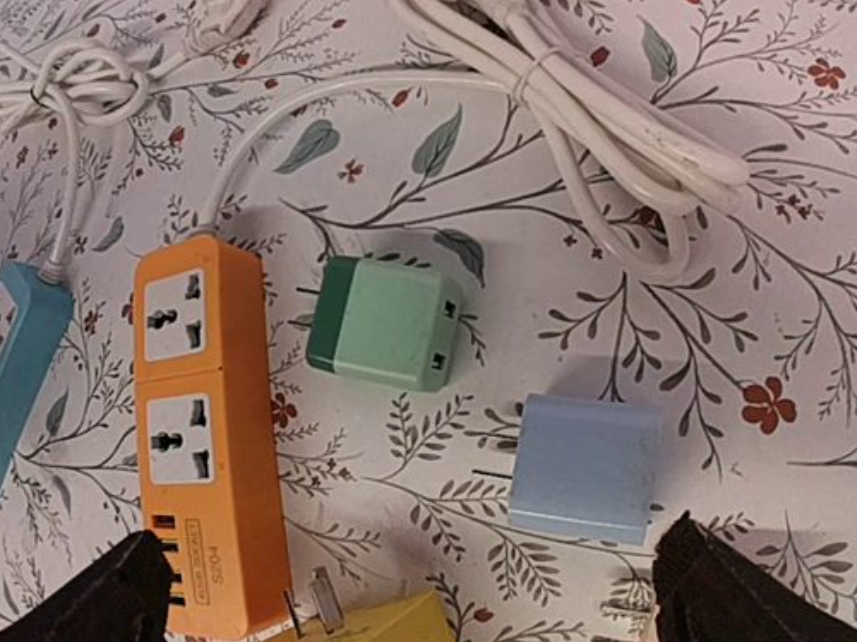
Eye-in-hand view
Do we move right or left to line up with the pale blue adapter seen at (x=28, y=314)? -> left
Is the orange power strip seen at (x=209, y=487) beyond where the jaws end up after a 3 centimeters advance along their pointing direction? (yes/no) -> yes
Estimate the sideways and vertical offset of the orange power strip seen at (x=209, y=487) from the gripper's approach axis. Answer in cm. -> left by 7.2 / down by 6.7
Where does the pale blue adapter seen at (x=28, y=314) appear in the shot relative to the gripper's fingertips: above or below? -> above
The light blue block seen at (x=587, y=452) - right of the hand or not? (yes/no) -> yes
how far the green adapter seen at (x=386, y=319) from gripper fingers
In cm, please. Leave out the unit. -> 10.3
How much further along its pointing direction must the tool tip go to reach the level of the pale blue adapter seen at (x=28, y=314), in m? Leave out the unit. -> 0.171
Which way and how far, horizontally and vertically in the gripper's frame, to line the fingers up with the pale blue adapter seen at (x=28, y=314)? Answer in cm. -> left by 20.3 / down by 4.9
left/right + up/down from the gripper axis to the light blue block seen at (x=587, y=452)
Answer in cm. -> right by 5.0 / down by 2.6
